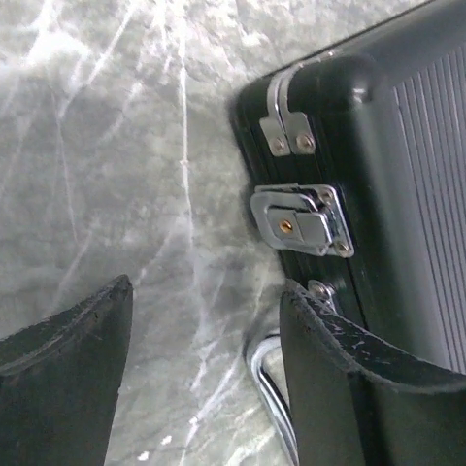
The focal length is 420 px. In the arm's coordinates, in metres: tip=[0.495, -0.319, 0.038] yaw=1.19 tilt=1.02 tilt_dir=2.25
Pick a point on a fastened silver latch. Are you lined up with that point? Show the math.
Fastened silver latch: pixel (301, 221)
Where the gripper would land, going straight down: (175, 278)
Error right in the image ≈ 0.032 m
Error up in the image ≈ 0.022 m
Image right, in the arm's axes = (cos(yaw), sin(yaw)) = (cos(1.19), sin(1.19)) = (0.372, 0.928)
Image up, in the arm's axes = (-sin(yaw), cos(yaw)) = (-0.928, 0.372)
Move = error right · image right + error up · image up = 0.032 · (0.372, 0.928) + 0.022 · (-0.928, 0.372) = (-0.009, 0.038) m
Goal = tip + move = (0.495, -0.319) + (-0.009, 0.038) = (0.486, -0.281) m
Length of the move = √((-0.009)² + 0.038²) = 0.039 m
Lined up (within 0.02 m)? 0.039 ≥ 0.02, so no
